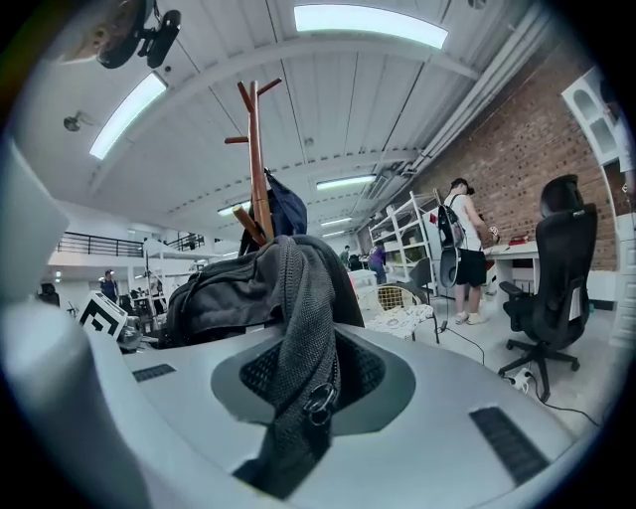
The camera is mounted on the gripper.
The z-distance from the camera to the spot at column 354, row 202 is four hundred thirty-nine centimetres.
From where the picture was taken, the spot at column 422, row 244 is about two hundred sixty-two centimetres away.
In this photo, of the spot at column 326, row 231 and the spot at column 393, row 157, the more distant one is the spot at column 326, row 231.
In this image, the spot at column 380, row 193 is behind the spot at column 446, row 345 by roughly two hundred sixty-two centimetres.
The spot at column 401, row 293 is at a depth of one hundred forty centimetres.
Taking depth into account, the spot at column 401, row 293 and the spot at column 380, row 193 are three hundred twenty-one centimetres apart.
